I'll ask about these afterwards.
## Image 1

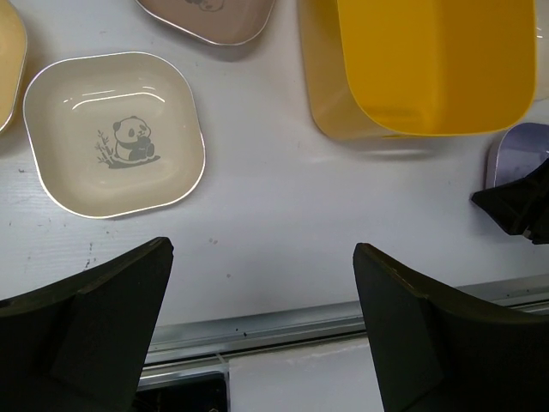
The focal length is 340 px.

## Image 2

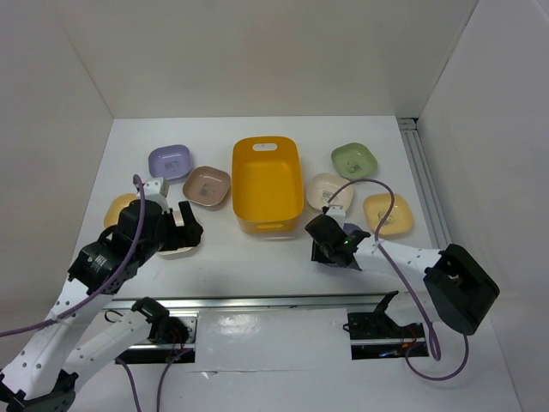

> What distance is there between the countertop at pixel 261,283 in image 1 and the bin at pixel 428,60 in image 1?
Straight-line distance, the countertop at pixel 261,283 in image 1 to the bin at pixel 428,60 in image 1: 348 mm.
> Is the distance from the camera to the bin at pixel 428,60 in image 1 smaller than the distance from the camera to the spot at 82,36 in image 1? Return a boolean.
false
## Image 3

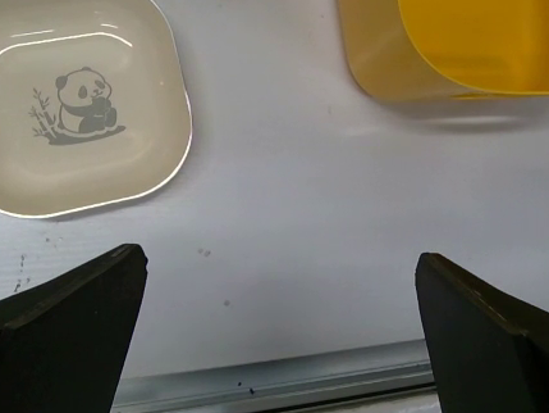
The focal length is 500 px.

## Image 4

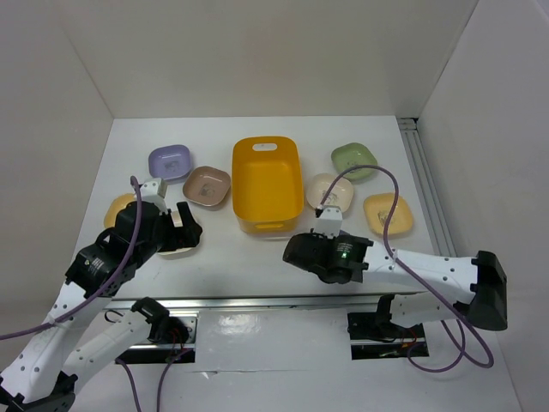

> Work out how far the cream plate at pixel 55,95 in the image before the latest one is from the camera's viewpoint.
The camera is separated from the cream plate at pixel 55,95 in the image before the latest one by 341 mm.
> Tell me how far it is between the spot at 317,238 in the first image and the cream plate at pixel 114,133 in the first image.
The cream plate at pixel 114,133 in the first image lies at a distance from the spot at 317,238 in the first image of about 241 mm.
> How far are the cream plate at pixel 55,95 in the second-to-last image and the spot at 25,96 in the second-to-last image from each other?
A string stretched from the cream plate at pixel 55,95 in the second-to-last image to the spot at 25,96 in the second-to-last image would measure 18 mm.
